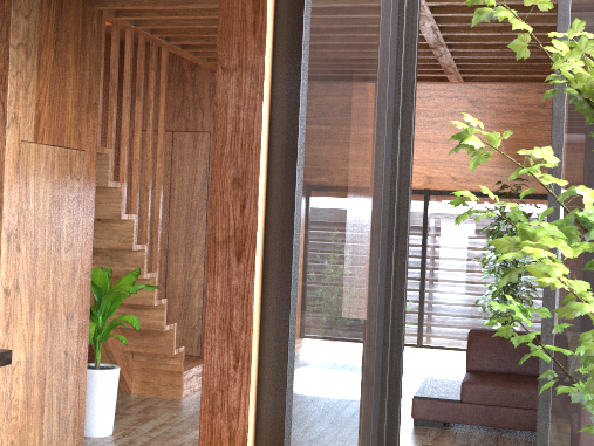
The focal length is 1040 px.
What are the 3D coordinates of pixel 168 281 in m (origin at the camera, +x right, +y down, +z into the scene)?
(-0.97, 0.44, 7.75)

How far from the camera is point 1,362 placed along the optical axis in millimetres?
3868

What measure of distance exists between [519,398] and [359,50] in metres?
3.78

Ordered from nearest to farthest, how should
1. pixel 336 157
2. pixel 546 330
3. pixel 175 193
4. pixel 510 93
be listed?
pixel 336 157 → pixel 546 330 → pixel 175 193 → pixel 510 93

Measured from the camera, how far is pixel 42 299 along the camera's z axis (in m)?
4.80

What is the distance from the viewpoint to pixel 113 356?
6655 millimetres

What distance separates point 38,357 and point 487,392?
2906 millimetres

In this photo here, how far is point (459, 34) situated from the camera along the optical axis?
18.7 ft

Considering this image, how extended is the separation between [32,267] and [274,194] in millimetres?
2881

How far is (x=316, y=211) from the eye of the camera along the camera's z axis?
104 inches

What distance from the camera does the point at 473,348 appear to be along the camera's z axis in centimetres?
692

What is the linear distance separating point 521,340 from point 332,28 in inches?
44.5

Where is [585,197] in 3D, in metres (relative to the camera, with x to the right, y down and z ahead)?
(0.87, -0.08, 3.26)

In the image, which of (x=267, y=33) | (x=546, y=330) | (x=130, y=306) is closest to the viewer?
(x=267, y=33)

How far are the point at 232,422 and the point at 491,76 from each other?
6.05m

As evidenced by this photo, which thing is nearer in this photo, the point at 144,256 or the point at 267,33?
the point at 267,33

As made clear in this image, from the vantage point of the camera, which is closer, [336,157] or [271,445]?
[271,445]

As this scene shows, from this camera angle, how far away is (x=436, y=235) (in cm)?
1035

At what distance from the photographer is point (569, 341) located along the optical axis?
394cm

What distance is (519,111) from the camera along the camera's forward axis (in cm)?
907

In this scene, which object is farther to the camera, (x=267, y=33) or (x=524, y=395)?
(x=524, y=395)

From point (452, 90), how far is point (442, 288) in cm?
225

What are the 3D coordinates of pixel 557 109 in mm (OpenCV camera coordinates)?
(952, -419, 3927)
